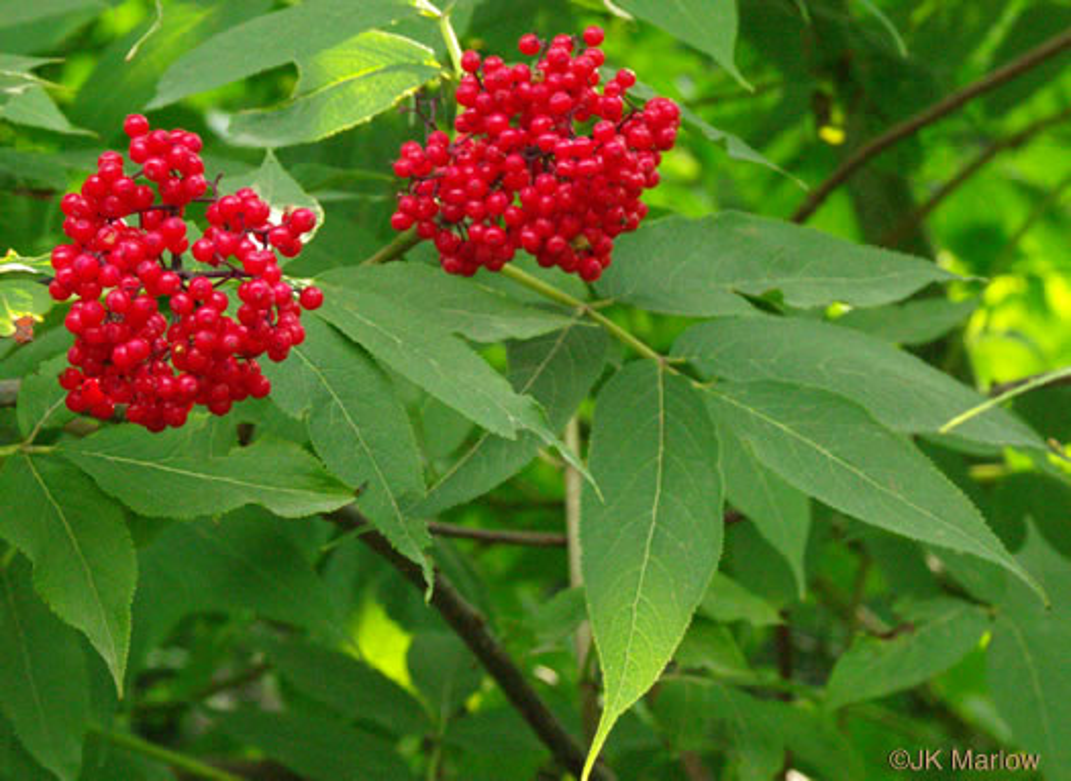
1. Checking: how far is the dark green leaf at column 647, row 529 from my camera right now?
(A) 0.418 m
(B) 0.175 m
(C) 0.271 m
(A) 0.418 m
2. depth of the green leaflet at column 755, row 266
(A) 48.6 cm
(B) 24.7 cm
(A) 48.6 cm
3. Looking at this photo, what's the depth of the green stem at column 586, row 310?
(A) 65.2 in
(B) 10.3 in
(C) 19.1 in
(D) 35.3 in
(C) 19.1 in
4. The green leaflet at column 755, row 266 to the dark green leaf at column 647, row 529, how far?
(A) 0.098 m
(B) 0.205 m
(A) 0.098 m
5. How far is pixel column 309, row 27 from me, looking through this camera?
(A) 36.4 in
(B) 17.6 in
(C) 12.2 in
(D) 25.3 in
(B) 17.6 in
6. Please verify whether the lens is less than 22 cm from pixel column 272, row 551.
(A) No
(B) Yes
(A) No
